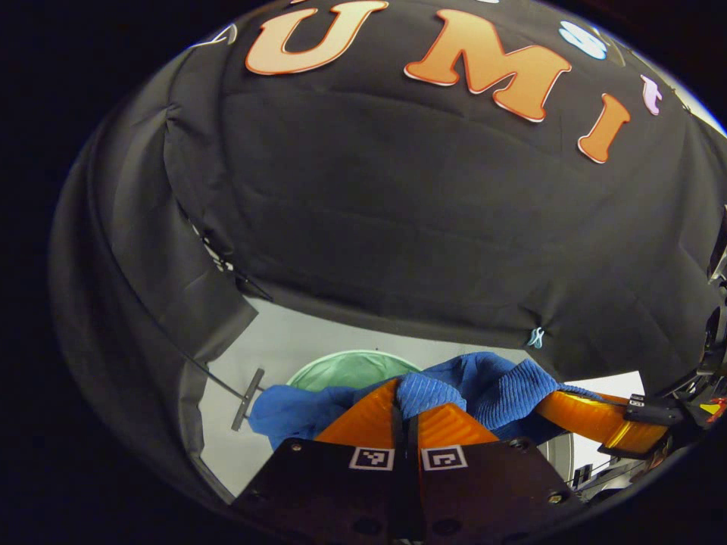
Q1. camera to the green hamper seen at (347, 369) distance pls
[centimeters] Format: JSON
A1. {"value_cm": 56.0}

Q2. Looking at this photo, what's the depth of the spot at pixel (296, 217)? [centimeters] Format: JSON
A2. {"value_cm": 69.2}

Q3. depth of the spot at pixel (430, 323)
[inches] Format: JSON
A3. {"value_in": 39.5}

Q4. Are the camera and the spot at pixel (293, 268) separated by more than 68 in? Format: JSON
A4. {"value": false}

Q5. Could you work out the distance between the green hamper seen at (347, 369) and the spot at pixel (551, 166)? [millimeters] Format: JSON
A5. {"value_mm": 804}

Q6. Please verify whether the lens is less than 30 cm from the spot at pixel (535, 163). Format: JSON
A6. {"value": false}

